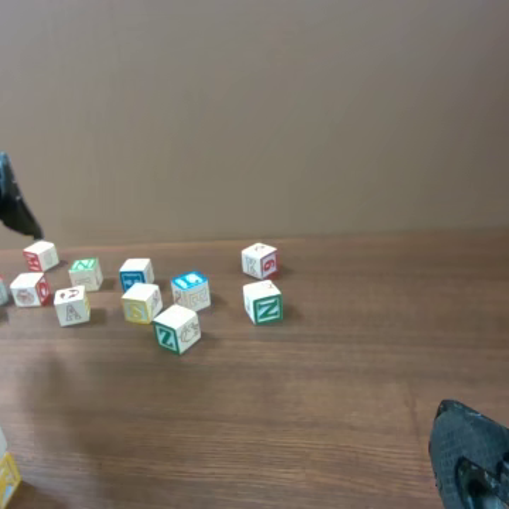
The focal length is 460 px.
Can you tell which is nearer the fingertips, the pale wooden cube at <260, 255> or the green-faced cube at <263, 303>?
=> The green-faced cube.
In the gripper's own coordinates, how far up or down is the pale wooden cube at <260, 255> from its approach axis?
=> Down 14.7 cm.
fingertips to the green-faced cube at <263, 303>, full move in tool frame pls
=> Right 4.9 cm, down 15.7 cm, forward 31.2 cm.
